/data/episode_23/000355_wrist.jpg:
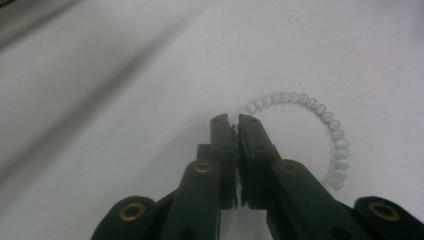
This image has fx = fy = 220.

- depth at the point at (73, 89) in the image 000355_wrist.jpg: 11.8 cm
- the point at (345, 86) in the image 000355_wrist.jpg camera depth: 14.1 cm
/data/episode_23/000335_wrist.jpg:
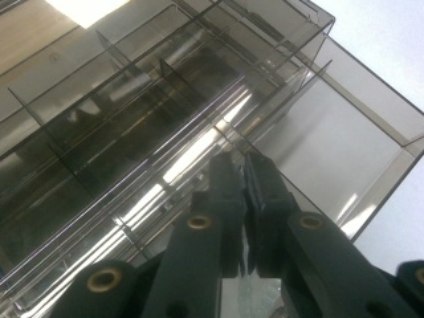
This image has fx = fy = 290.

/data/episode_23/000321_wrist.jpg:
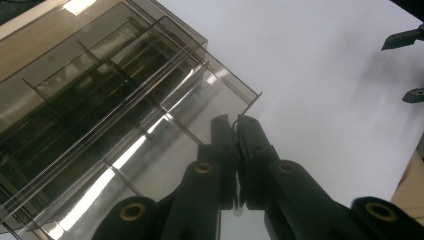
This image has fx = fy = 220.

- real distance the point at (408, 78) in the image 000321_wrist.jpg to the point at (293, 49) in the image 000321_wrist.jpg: 21.1 cm
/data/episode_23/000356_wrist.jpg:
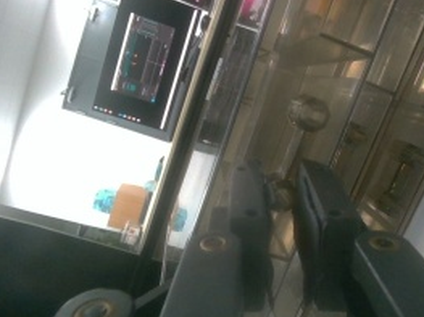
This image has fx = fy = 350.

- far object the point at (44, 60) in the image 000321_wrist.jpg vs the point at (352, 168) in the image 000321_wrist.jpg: the point at (352, 168) in the image 000321_wrist.jpg
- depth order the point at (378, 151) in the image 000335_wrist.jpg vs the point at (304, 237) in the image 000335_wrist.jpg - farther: the point at (378, 151) in the image 000335_wrist.jpg
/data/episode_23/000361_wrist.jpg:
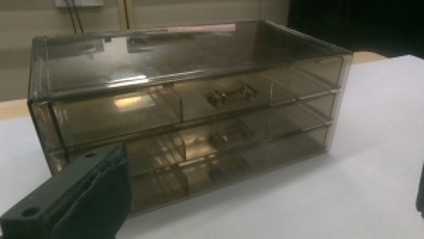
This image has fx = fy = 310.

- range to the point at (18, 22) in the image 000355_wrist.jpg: 13.4 cm
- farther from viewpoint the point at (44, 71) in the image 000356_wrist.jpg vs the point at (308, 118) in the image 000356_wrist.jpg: the point at (44, 71) in the image 000356_wrist.jpg
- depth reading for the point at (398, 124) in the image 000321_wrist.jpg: 34.3 cm
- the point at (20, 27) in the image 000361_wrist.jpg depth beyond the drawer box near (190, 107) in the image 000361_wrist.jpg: 102.3 cm
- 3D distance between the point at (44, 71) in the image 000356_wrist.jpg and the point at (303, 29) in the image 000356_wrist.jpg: 445.1 cm
